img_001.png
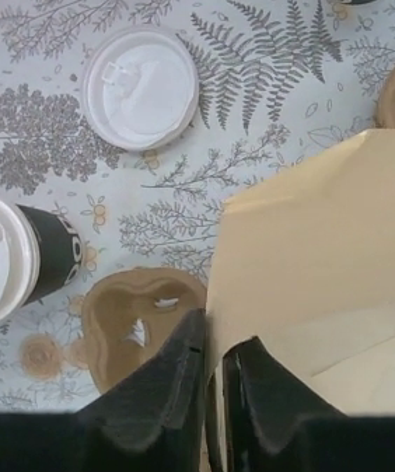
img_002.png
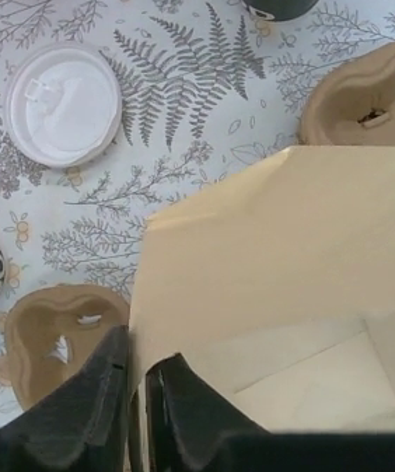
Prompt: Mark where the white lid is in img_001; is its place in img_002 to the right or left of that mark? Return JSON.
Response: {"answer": "left"}

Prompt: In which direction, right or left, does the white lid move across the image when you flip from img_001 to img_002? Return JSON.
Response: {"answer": "left"}

